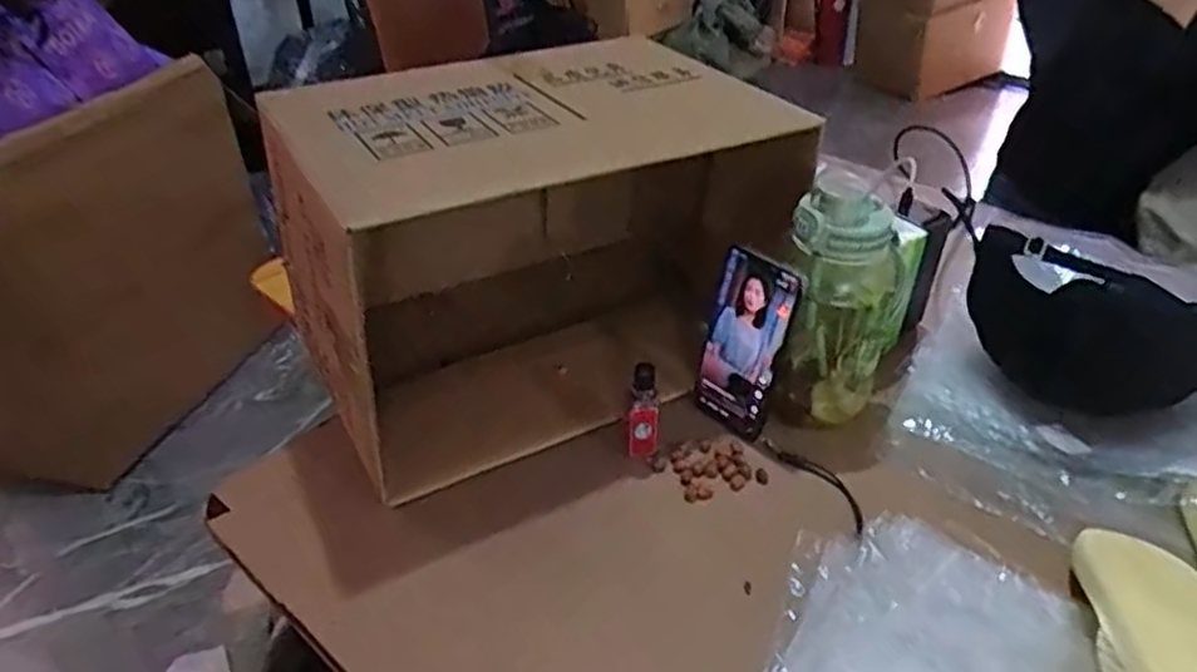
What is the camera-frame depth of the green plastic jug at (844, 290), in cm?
65.8
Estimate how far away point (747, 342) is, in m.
0.664
